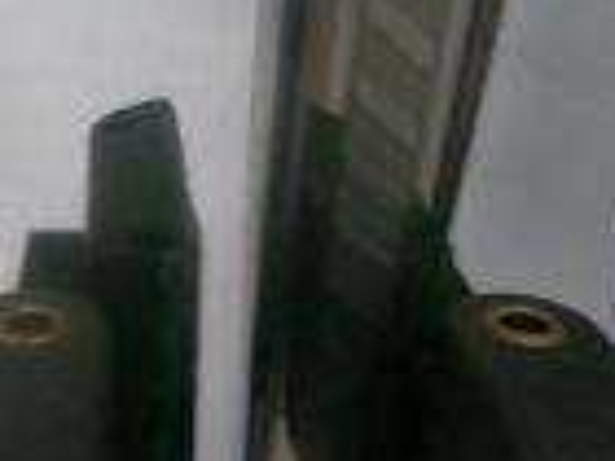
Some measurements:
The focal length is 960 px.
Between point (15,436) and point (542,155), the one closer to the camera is point (15,436).
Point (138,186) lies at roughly 97 mm from the camera.
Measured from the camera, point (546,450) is 64 mm away.
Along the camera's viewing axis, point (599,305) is 249 mm out.
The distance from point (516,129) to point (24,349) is 219 mm.
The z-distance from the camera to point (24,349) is 71 mm.
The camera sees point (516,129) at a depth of 273 mm.
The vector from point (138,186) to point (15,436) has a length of 41 mm.
